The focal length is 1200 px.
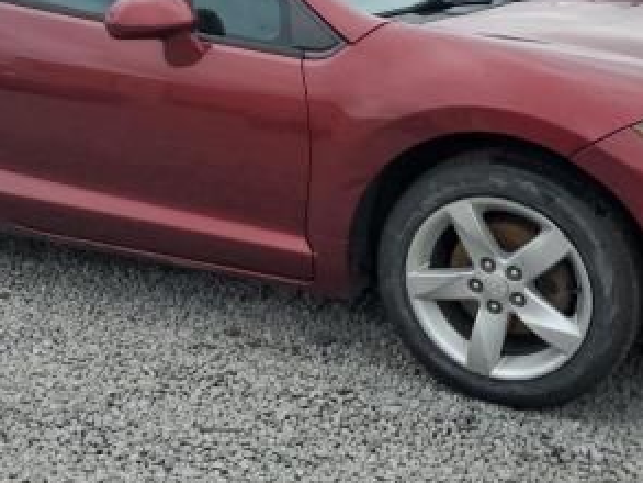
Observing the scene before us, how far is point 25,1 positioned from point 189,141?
2.76 ft

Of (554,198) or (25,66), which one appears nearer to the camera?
(554,198)

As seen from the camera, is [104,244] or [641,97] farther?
[104,244]

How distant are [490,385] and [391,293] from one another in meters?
0.37

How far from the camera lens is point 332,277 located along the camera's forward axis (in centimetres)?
353

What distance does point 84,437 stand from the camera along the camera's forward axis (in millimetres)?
3281

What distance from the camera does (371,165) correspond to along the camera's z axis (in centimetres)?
334

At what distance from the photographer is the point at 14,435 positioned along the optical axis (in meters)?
3.30

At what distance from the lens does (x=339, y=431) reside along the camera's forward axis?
3302mm

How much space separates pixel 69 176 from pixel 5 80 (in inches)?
15.2

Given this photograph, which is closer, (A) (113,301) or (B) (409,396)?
(B) (409,396)

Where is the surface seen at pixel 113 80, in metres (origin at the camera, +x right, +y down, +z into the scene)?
(-0.64, -0.50, 3.67)

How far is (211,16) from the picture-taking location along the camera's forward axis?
3.57 metres

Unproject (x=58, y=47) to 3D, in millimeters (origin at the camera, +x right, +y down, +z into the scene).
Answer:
(-842, -619, 3782)

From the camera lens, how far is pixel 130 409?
3425 mm

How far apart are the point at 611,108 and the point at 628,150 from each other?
122mm

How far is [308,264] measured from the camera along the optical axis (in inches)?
139

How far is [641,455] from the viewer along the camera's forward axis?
315 cm

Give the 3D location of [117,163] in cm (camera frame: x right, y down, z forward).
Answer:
(-64, -25, 376)

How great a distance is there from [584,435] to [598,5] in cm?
138

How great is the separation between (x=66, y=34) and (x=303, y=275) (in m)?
1.10
